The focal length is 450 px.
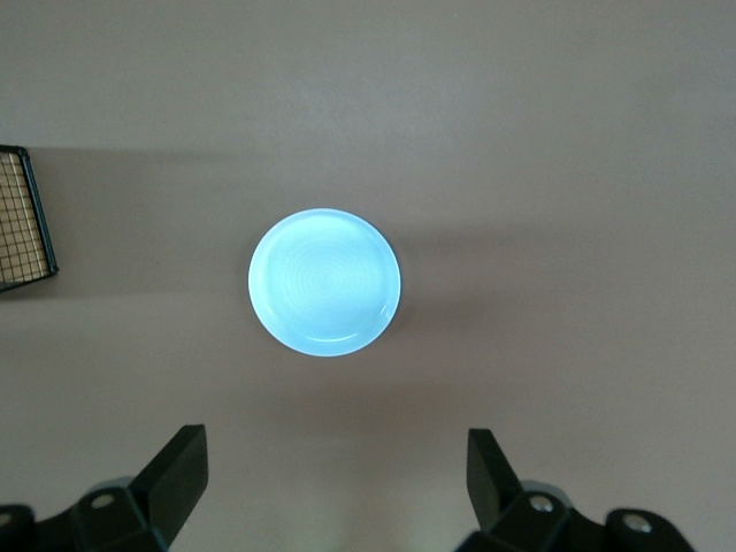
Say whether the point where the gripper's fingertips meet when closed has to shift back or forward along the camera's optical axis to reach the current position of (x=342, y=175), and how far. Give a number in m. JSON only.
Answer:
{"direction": "forward", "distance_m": 0.365}

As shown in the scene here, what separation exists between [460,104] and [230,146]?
272mm

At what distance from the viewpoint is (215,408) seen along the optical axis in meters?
0.605

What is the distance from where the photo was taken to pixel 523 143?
20.28 inches

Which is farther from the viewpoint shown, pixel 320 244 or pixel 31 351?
pixel 31 351

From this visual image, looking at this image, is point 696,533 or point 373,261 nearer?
point 373,261

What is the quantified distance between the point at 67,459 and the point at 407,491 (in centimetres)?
48.7

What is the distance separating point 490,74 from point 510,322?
298 mm

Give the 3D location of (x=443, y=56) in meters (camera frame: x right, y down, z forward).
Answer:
(0.081, -0.247, 0.495)

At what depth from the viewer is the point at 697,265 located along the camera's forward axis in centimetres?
54.5

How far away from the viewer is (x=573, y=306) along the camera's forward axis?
561 millimetres

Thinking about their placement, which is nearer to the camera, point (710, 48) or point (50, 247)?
point (710, 48)

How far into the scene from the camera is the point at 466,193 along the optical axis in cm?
53.1

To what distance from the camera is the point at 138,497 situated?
0.114m

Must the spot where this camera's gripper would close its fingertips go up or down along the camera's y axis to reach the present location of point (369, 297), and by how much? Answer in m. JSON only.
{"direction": "up", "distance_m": 0.035}

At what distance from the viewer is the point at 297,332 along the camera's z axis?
0.570 m

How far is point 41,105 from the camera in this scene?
514 millimetres

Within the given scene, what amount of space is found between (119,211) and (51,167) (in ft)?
0.303

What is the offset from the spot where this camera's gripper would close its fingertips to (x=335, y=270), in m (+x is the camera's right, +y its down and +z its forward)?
(-0.034, -0.068, 0.390)

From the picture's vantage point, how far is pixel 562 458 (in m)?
0.614

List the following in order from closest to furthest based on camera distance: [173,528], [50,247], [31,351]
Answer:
[173,528], [50,247], [31,351]

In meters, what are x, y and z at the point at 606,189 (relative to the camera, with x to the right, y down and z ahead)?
(0.280, -0.105, 0.526)

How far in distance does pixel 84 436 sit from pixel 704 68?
0.907 metres

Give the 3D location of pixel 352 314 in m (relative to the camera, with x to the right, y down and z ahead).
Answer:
(-0.023, 0.047, 0.566)

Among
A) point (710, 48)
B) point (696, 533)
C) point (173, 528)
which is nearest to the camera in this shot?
point (173, 528)

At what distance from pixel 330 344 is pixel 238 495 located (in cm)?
27.5

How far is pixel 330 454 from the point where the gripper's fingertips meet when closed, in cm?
49.4
